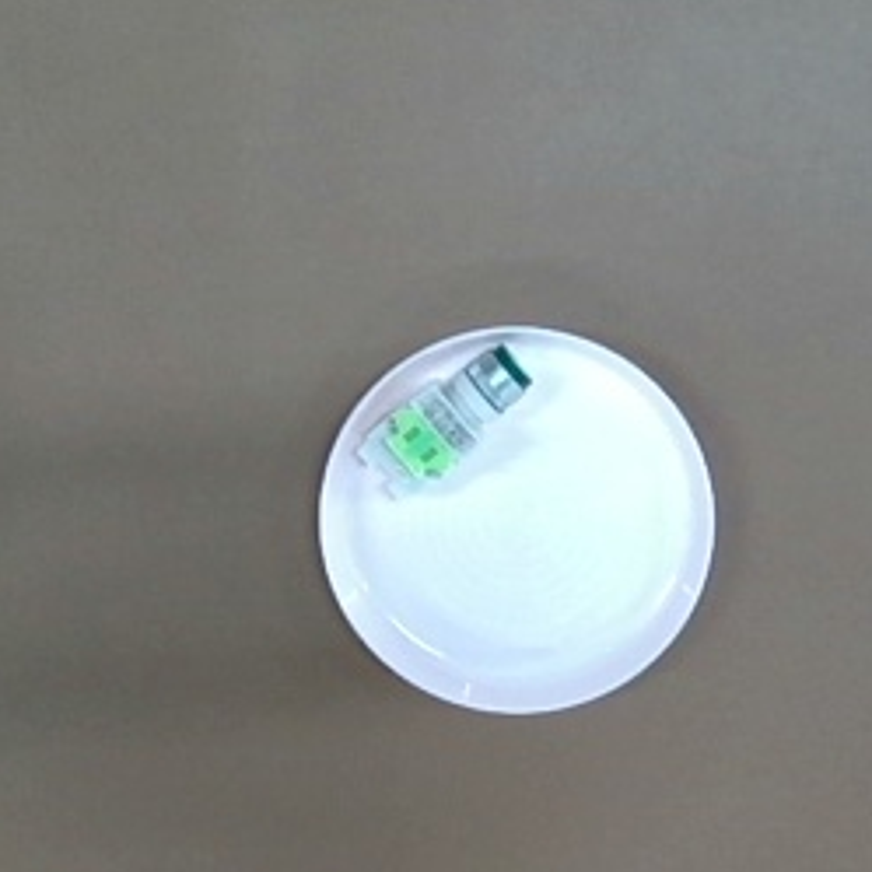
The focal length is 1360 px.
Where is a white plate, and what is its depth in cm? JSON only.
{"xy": [530, 583], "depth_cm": 65.5}
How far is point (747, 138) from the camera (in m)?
0.604
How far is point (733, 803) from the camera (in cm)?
69.1
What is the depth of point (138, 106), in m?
0.599
